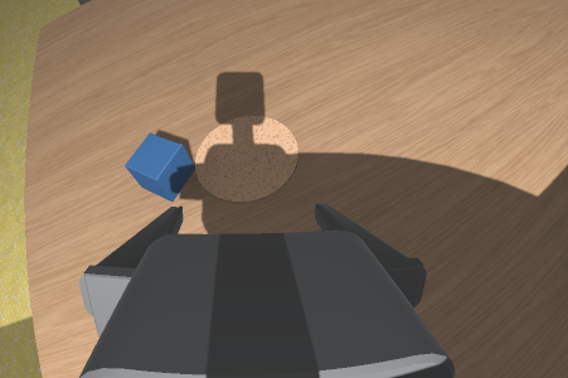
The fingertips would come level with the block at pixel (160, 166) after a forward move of 5in.
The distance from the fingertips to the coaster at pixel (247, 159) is 6in.
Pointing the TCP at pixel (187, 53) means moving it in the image up.
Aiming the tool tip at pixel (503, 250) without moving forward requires 8in right and 2in down.
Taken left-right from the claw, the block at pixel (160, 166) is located 3in left.
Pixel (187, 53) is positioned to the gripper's left.
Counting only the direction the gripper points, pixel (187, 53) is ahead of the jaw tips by 12in.
